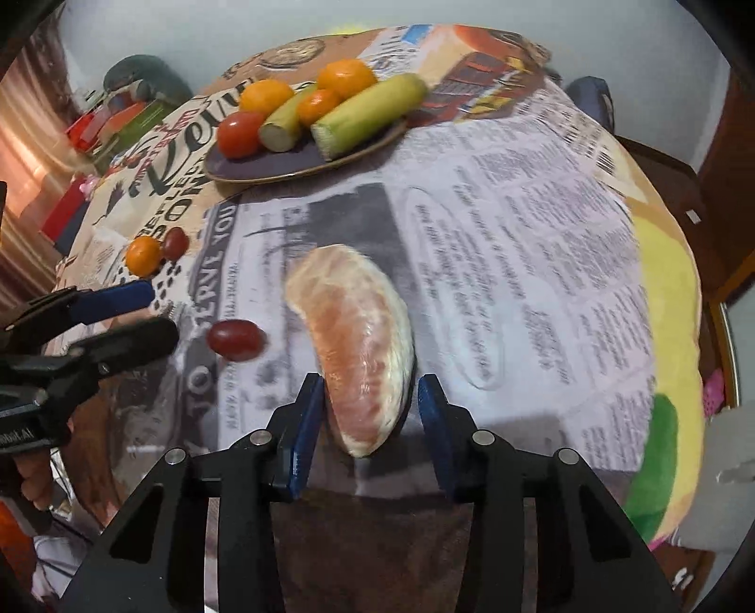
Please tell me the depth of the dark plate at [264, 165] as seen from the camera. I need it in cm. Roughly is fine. 22 cm.
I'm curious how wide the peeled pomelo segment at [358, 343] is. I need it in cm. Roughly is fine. Something like 4 cm.
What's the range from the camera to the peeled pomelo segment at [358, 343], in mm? It's 115 mm away.
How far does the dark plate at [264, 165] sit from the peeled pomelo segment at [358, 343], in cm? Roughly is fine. roughly 19 cm
